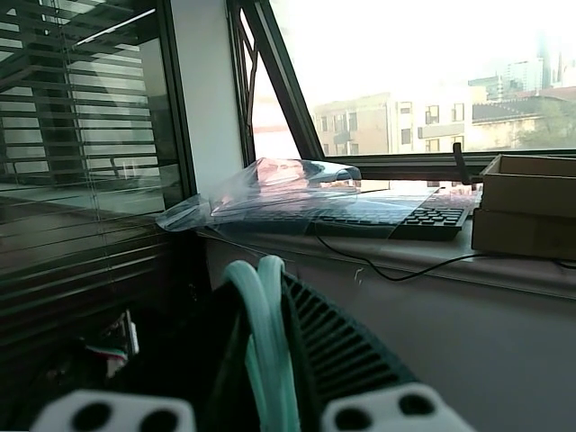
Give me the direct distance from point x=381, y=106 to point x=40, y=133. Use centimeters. 61.0 centimeters
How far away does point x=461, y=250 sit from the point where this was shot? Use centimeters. 50.7 centimeters
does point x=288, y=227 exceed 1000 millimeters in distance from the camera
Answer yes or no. No
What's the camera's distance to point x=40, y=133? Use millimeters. 613 millimeters
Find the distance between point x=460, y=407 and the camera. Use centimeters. 57.2 centimeters
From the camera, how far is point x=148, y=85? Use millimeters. 729 millimeters
